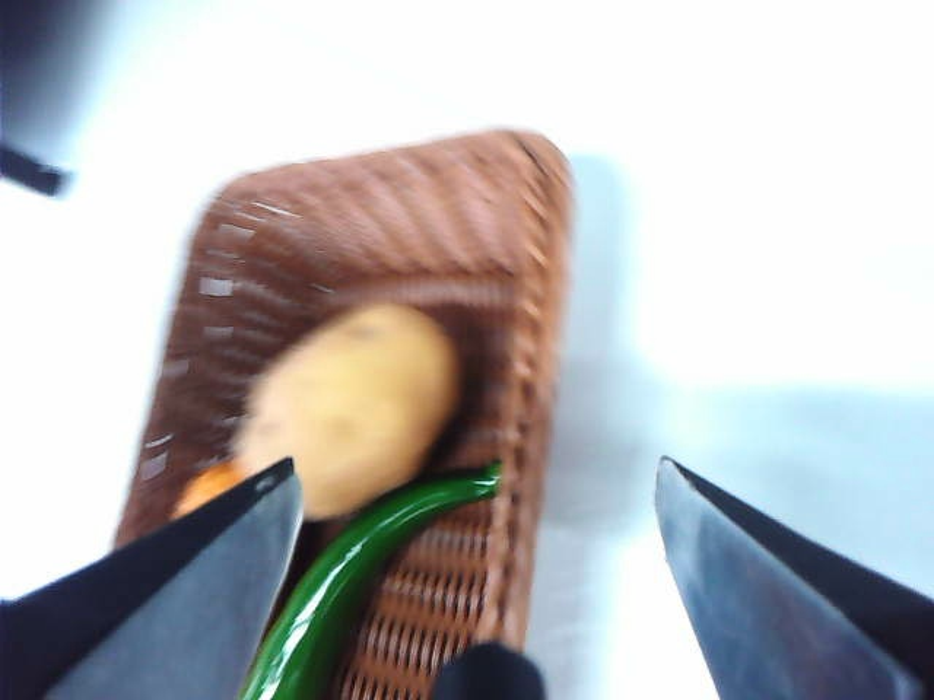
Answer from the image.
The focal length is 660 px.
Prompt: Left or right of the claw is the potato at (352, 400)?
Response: left

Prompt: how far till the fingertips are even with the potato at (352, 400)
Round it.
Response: around 10 centimeters

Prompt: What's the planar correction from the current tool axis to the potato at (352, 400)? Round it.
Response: left by 5 centimeters and down by 3 centimeters

